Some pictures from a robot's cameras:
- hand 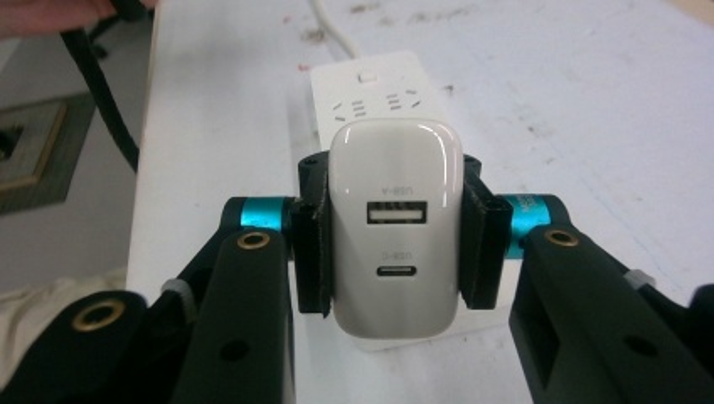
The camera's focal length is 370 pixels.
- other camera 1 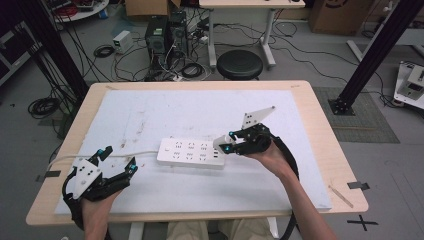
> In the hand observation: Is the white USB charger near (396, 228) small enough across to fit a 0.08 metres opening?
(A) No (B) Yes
(B)
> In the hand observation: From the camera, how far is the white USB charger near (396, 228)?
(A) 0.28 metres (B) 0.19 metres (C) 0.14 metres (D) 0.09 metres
(D)
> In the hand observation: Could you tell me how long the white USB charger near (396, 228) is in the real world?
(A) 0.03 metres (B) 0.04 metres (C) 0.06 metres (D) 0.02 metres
(C)
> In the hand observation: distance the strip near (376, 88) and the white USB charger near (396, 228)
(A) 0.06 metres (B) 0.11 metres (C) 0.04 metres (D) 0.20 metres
(D)
